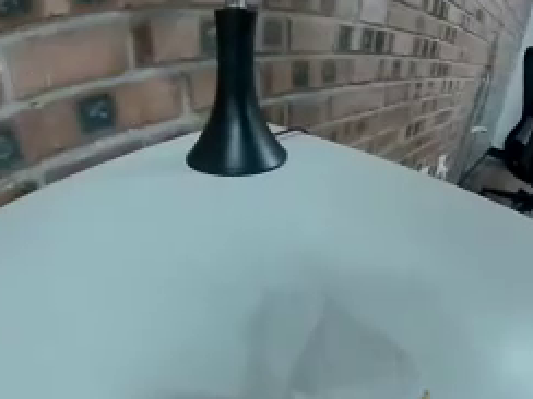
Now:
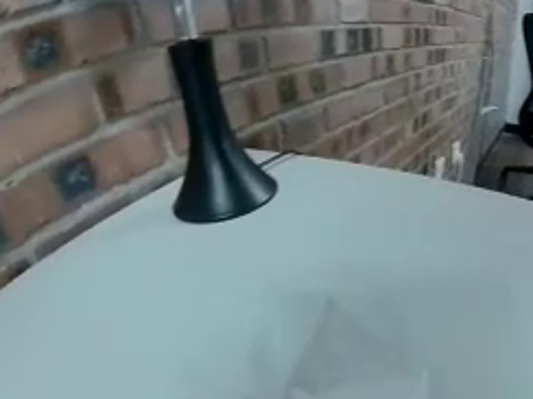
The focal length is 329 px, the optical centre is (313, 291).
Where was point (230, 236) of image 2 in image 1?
[239, 196]
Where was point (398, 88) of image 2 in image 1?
[399, 93]
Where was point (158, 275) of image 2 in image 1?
[172, 211]
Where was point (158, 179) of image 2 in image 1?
[171, 131]
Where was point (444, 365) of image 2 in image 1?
[423, 310]
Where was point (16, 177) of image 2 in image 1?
[41, 100]
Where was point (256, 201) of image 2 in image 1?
[267, 165]
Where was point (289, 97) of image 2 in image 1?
[300, 80]
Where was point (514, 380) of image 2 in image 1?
[478, 330]
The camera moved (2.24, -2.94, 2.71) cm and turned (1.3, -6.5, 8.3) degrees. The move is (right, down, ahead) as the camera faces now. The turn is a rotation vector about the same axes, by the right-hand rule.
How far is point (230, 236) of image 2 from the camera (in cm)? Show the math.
In image 1: (239, 196)
Lens distortion: small
With the camera's turn undone = (239, 196) rotated by (-1.3, 6.5, -8.3) degrees = (266, 215)
Disparity in x = 266 - 230 = 36 px
Pixels from centre = 266 - 313 = -47 px
Depth = (focal length * move right - pixels from centre * move ahead) / disparity = (329 * 2.24 - (-47) * 2.71) / 36 = (736.96 - (-127.37)) / 36 = 864.33 / 36 = 24.0 cm
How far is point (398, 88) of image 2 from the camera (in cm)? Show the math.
In image 1: (399, 93)
Lens distortion: too large to triangulate
Depth ~ 71.6 cm
